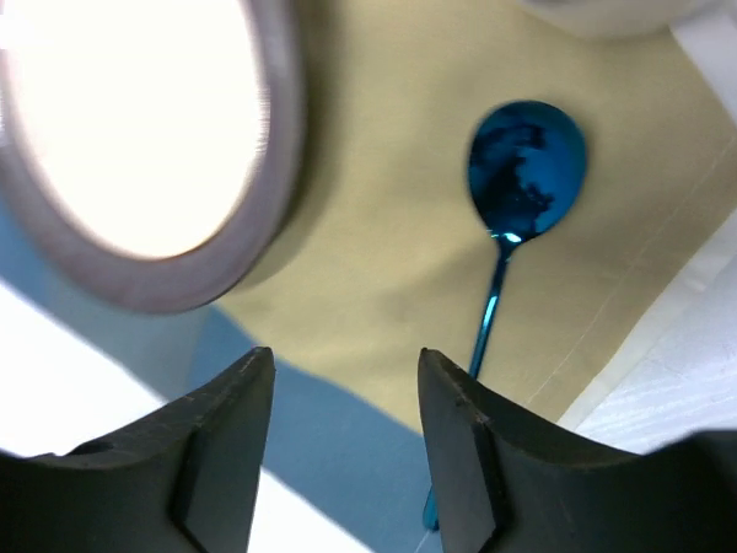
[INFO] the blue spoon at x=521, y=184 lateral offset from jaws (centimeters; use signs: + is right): 6
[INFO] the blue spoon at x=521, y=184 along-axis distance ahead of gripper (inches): 2
